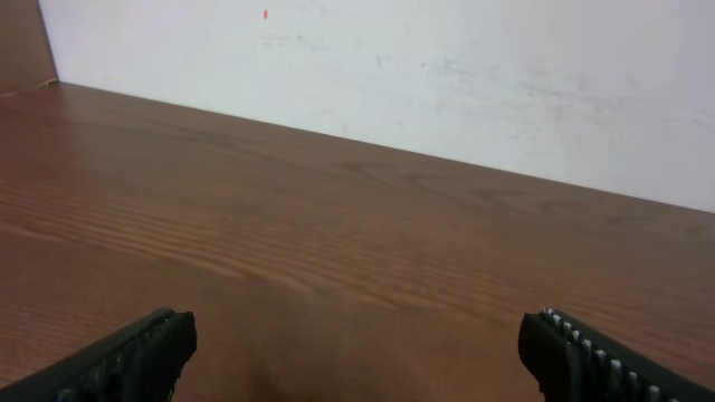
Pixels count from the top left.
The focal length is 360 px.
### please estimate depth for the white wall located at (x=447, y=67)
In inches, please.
21.6 inches

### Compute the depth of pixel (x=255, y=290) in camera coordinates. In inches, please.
12.2 inches

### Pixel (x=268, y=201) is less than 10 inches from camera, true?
no

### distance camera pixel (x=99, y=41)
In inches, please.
22.8 inches

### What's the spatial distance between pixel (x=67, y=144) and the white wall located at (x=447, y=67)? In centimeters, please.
52.5 centimeters

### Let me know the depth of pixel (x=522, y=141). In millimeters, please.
593 millimeters

